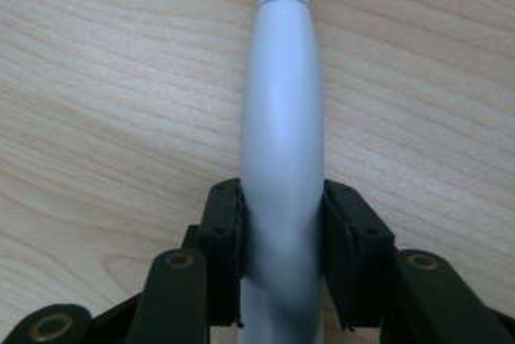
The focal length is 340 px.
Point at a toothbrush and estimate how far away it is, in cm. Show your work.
Location: (279, 340)
Edge pixels: (242, 184), (322, 185)
Size in the image = √((322 − 242)² + (185 − 184)²) = 80 px
True size ≈ 2.1 cm
Distance = focal length × true size ÷ size in the image = 340 × 2.1 ÷ 80 = 8.9 cm
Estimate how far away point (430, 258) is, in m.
0.069
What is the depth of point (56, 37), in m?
0.118
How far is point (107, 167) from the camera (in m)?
0.117
